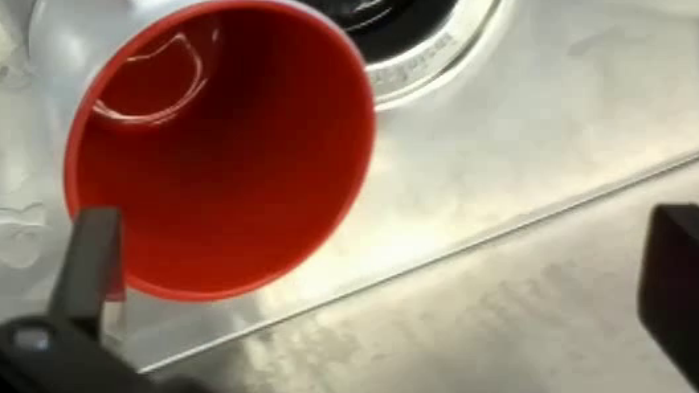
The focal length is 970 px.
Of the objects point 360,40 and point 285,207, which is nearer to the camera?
point 285,207

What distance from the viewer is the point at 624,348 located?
410 millimetres

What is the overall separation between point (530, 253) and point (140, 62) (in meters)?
0.210

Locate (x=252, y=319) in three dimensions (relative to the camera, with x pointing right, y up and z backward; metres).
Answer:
(-0.044, -0.054, -0.434)

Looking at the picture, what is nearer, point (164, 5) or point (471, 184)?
point (164, 5)

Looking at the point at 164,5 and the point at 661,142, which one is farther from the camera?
the point at 661,142

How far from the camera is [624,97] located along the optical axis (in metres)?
0.461

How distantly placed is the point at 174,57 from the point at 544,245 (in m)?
0.207

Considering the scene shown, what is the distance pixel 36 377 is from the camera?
0.347 feet

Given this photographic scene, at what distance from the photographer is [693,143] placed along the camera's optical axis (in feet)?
1.613

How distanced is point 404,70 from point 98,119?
132 millimetres

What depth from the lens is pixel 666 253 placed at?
0.163 meters

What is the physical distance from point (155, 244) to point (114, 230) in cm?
15.1

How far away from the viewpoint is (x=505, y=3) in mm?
410

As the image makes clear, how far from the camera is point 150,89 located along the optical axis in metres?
0.347

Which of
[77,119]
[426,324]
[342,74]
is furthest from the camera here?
[426,324]

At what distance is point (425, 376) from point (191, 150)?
141mm

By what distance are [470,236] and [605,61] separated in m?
0.098

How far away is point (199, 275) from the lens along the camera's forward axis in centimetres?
28.7

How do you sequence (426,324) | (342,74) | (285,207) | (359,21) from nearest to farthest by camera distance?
(342,74)
(285,207)
(359,21)
(426,324)

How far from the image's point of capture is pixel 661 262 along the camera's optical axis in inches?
6.48

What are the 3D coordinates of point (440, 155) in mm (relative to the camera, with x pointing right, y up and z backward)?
(38, 18, -434)

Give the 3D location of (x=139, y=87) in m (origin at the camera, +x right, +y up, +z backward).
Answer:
(-0.076, 0.039, -0.346)
